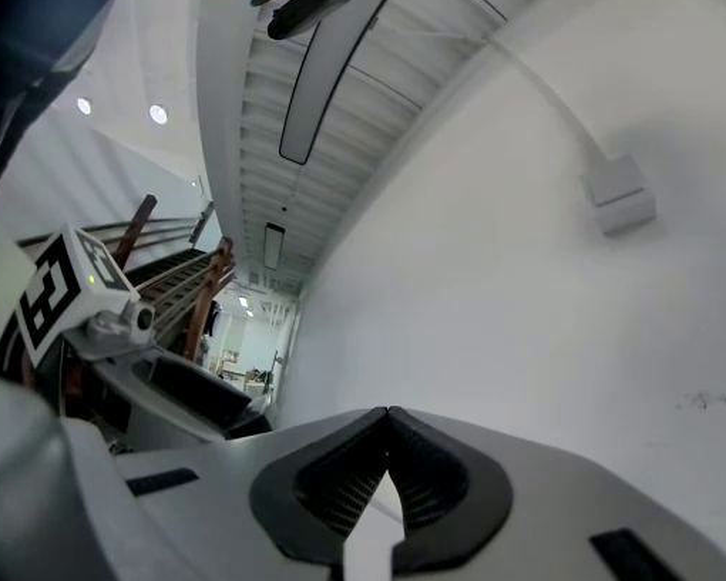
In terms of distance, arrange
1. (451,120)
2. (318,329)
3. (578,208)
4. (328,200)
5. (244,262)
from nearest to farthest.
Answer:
1. (578,208)
2. (451,120)
3. (318,329)
4. (328,200)
5. (244,262)

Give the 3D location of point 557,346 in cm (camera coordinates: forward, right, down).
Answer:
(22.2, 26.9, 7.5)

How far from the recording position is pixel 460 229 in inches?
19.62

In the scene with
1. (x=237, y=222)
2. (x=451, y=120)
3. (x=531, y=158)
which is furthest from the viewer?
(x=237, y=222)

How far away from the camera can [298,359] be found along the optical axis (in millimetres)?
2397

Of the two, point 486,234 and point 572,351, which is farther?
point 486,234

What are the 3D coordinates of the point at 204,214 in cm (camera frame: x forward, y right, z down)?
(437.4, -368.8, -179.2)

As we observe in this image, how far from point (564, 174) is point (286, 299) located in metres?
4.968

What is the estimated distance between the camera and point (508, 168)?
1.278 feet

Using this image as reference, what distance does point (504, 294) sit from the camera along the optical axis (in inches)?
13.12

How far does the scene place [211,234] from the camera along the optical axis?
4.398 m

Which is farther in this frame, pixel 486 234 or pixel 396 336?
pixel 396 336

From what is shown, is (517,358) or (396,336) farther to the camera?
(396,336)

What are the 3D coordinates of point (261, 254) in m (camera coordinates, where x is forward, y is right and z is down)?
(3.620, -1.773, -0.642)

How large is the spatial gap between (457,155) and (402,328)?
1.915 feet

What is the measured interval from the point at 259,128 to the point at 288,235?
1598 mm

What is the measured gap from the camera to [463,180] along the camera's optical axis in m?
0.539

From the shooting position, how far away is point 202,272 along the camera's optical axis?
2.396m

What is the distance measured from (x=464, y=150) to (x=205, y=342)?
11.790 ft

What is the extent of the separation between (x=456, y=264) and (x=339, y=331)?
84.7 cm

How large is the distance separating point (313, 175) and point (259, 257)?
2.373 meters

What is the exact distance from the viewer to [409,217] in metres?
0.796

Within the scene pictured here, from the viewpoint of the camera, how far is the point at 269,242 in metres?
2.502
